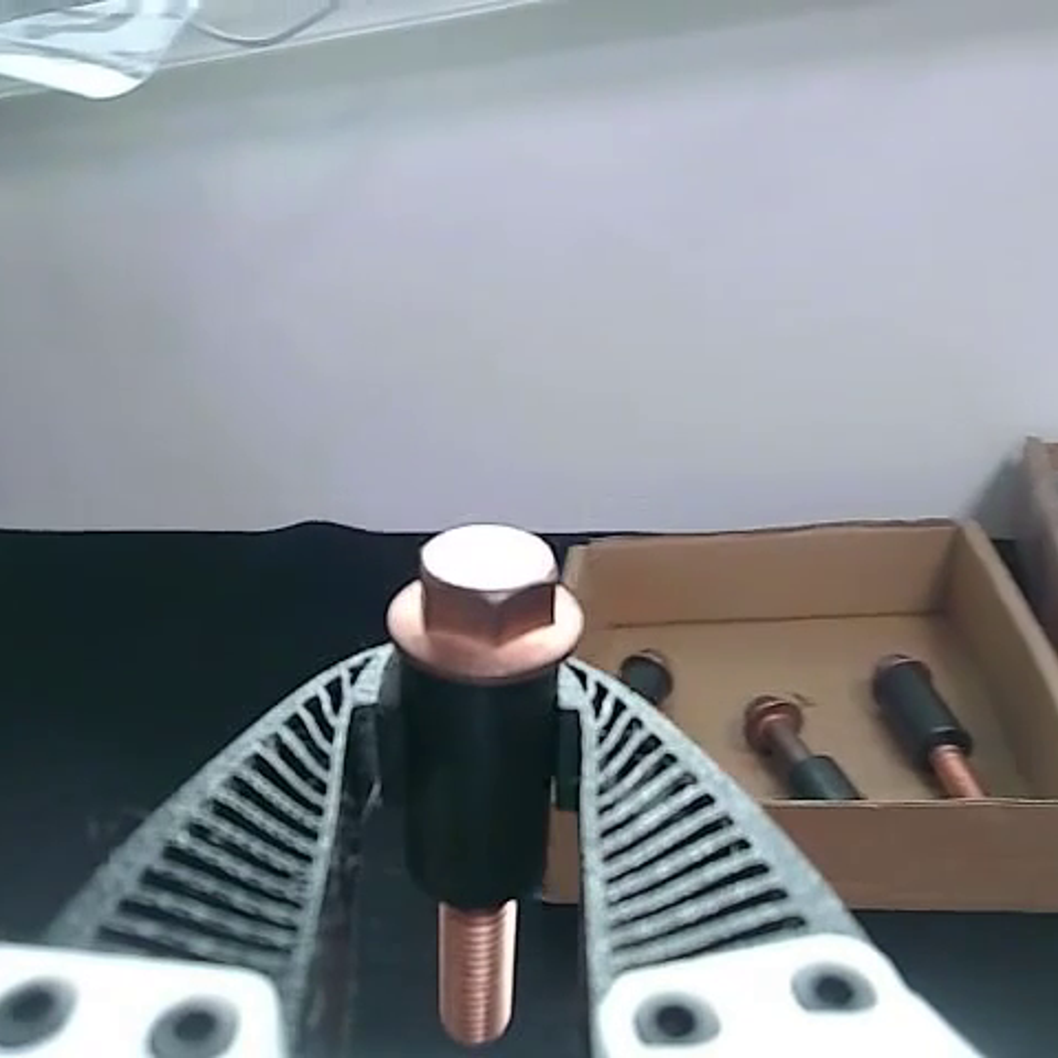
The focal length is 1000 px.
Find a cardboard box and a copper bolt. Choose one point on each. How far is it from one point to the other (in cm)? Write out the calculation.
Cardboard box: pixel (794, 611), depth ≈ 40.0 cm
Copper bolt: pixel (474, 942), depth ≈ 13.6 cm
Gap in the image plane ≈ 12.2 cm
Depth gap = 40.0 - 13.6 = 26.4 cm
Straight-line distance = √(gap in the image plane² + depth gap²) = √(12.2² + 26.4²) = 29.1 cm
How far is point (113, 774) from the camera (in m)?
0.383
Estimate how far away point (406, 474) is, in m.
0.527
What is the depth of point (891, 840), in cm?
25.9
